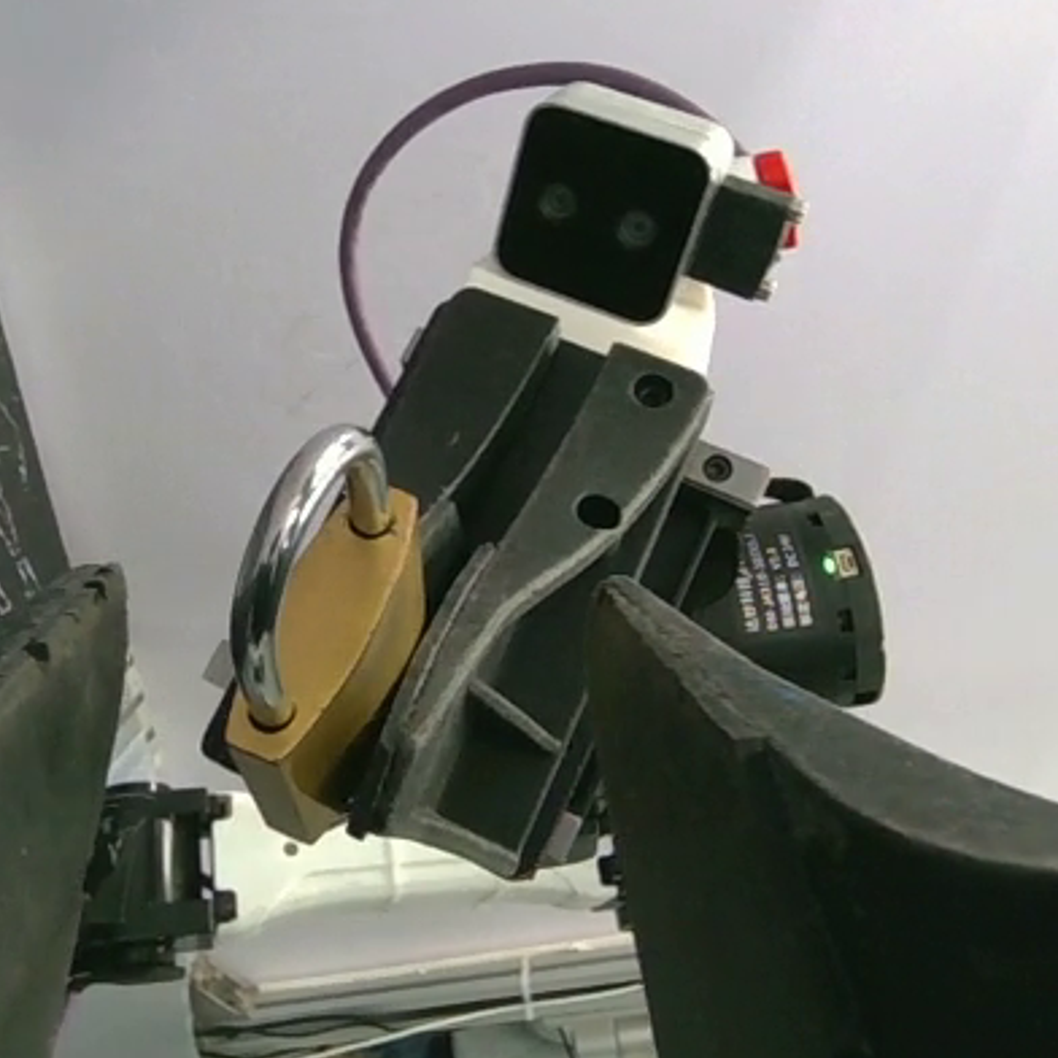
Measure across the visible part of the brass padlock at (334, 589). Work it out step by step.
True size: about 3.9 cm
Edges: (249, 789), (385, 471)
Size in pixels = sqrt((385 - 249)^2 + (789 - 471)^2) = 346 px
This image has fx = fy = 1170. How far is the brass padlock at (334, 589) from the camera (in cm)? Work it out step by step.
Depth = focal length * true size / size in pixels = 1170 * 3.9 / 346 = 13.2 cm
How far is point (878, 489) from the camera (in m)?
0.76
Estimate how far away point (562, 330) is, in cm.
25.0
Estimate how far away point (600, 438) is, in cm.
21.4
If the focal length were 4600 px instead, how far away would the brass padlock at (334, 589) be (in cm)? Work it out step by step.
Depth = focal length * true size / size in pixels = 4600 * 3.9 / 346 = 51.8 cm
